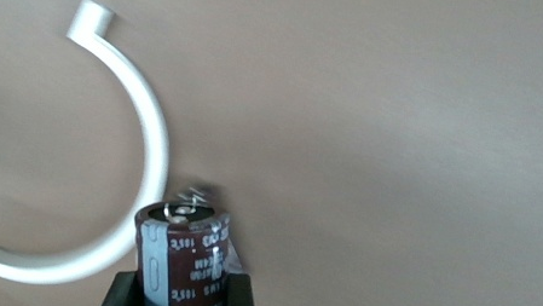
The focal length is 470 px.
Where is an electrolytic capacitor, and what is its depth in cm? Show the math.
Position in the image: (183, 286)
Opposite edges: (139, 283), (226, 283)
Size in the image = 226 - 139 = 87 px
True size ≈ 2.7 cm
Depth = focal length · true size / size in the image = 470 · 2.7 / 87 = 14.6 cm
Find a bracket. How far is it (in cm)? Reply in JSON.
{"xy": [157, 151], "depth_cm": 28.4}
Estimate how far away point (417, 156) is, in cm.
31.3
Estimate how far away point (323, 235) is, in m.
0.320
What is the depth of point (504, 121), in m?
0.311
